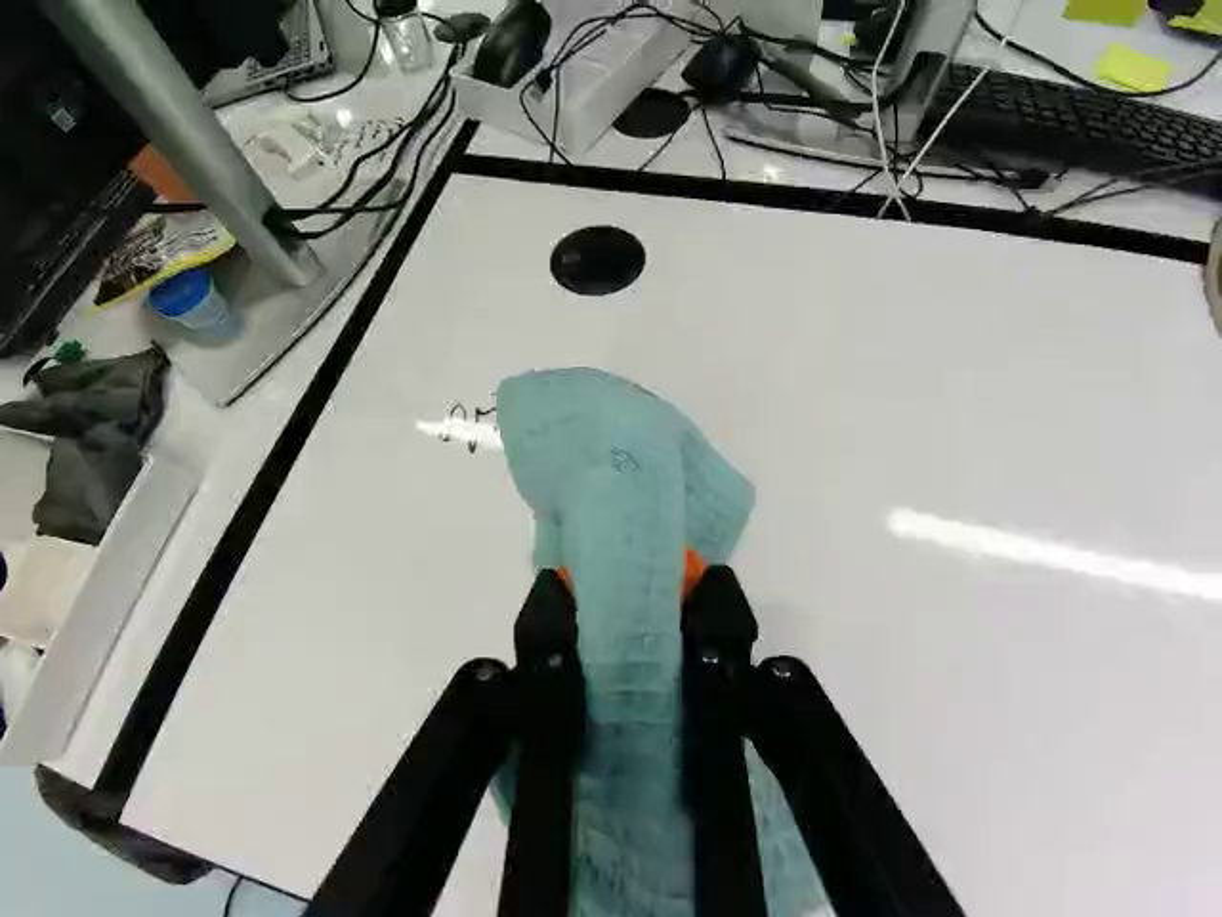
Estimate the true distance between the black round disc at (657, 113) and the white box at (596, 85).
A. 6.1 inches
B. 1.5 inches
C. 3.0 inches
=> C.
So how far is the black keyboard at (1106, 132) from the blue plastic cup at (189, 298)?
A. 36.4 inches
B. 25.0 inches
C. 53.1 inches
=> A.
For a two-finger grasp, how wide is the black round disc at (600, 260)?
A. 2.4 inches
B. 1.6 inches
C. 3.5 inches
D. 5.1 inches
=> C.
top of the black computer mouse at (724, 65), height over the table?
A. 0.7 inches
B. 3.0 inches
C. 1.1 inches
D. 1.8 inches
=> D.
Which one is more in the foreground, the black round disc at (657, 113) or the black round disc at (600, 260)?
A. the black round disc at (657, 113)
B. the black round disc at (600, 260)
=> B.
